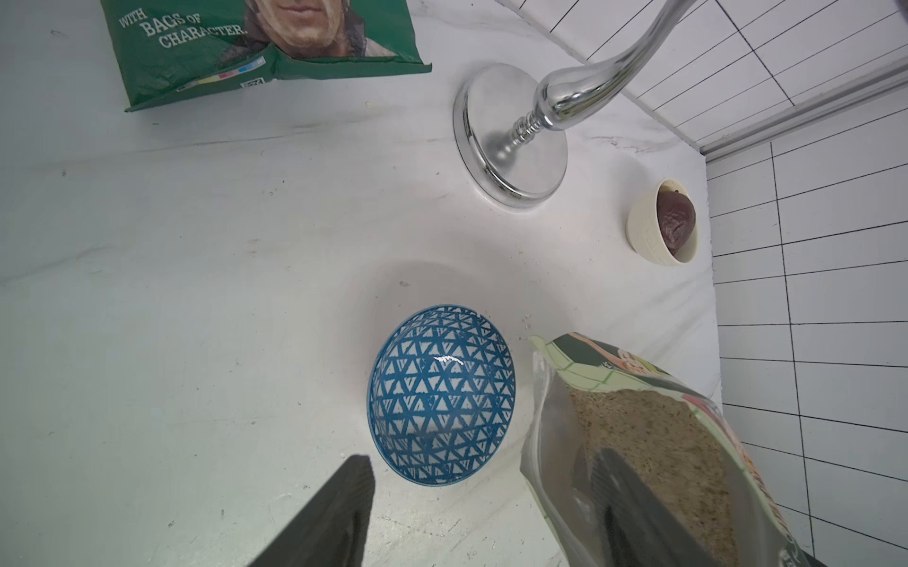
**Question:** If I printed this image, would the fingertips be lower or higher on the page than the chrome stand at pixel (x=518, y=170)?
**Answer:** lower

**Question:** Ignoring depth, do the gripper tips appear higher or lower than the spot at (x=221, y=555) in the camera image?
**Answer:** higher

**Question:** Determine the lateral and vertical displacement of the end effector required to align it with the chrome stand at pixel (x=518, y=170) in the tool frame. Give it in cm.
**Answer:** 5.7 right / 3.6 up

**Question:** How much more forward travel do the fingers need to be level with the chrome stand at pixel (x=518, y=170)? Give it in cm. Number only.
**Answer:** 29.0

